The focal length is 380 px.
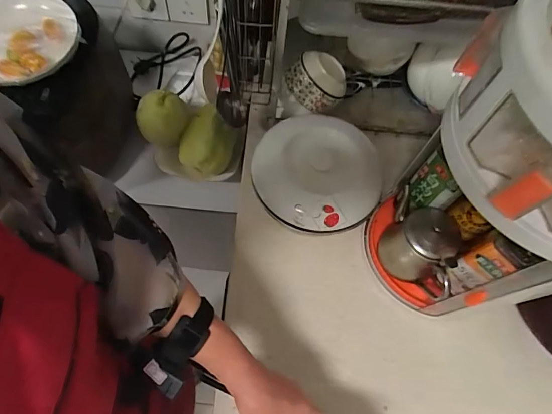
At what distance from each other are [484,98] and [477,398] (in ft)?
1.475

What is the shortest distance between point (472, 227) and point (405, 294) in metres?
0.139

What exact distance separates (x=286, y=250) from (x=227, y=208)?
157 millimetres

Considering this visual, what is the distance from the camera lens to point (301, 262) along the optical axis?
24.48 inches

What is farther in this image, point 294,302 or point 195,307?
point 294,302

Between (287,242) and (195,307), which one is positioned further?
(287,242)

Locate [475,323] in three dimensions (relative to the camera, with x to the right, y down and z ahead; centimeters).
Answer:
(29.3, 17.2, 58.1)

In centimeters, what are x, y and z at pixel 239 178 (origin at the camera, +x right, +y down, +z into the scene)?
(-7.1, -5.6, 73.7)

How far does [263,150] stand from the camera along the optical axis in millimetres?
578

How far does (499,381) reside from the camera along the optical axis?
56.5 centimetres

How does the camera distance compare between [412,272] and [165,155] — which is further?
[165,155]

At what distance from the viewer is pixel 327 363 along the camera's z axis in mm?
563

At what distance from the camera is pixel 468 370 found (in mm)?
567

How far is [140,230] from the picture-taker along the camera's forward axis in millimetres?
377

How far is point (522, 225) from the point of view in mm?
321

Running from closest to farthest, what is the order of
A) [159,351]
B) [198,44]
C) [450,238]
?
[159,351] → [450,238] → [198,44]

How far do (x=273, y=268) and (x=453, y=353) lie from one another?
29.0cm

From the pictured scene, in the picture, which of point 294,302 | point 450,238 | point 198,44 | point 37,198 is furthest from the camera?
point 198,44

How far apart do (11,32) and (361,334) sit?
2.102 feet

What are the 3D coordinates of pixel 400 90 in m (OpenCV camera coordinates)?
(0.232, -0.218, 0.729)

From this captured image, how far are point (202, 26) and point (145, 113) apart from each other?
0.755 feet

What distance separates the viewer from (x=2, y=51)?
47.6 centimetres

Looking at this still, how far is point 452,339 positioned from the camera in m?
0.579
